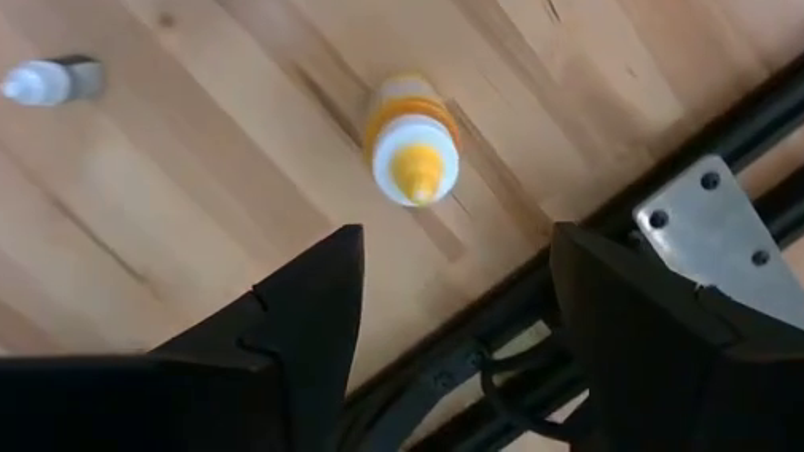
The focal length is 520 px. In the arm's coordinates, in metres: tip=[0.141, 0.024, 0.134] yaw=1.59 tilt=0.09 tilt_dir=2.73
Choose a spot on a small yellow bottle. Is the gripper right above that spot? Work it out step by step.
Small yellow bottle: at (411, 139)
Spot straight below the gripper: (450, 184)
Offset right in the image ≈ -0.012 m
Offset up in the image ≈ 0.012 m
Image right, in the arm's axes = (cos(yaw), sin(yaw)) = (cos(1.59), sin(1.59)) = (-0.019, 1.000)
Image up, in the arm's axes = (-sin(yaw), cos(yaw)) = (-1.000, -0.019)
Move = offset right × image right + offset up × image up = -0.012 × (-0.019, 1.000) + 0.012 × (-1.000, -0.019) = (-0.012, -0.012) m
Goal = tip + move = (0.141, 0.024) + (-0.012, -0.012) = (0.129, 0.012) m
Distance to move = √((-0.012)² + (-0.012)²) = 0.017 m
Lined up (within 0.02 m)? 0.017 < 0.02, so yes
